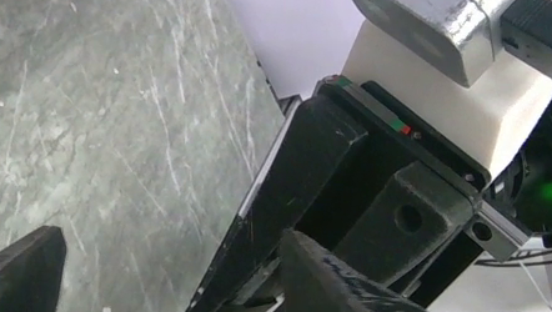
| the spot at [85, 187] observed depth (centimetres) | 42.1 |
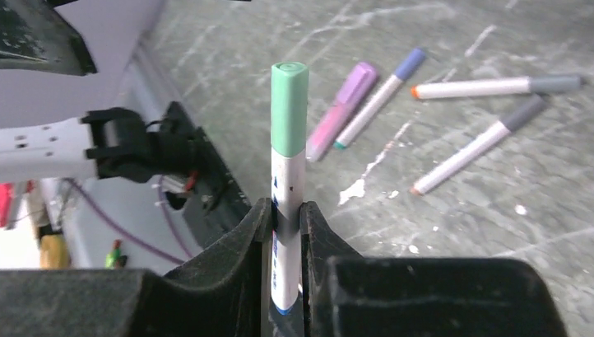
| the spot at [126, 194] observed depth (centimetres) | 70.1 |
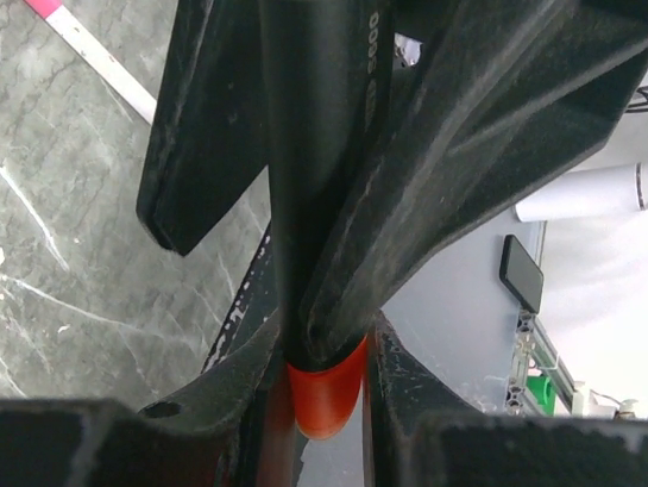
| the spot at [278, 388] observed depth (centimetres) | 8.6 |
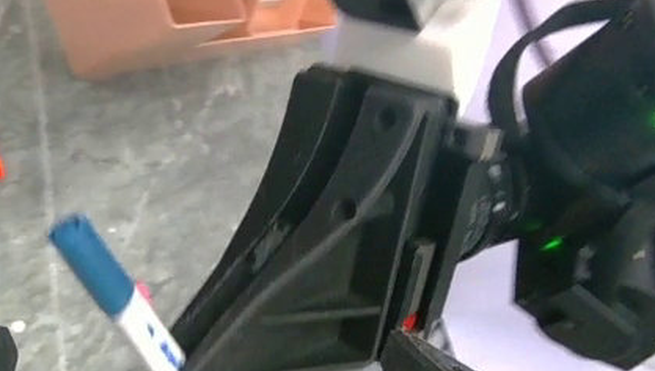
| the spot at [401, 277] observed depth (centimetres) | 24.6 |
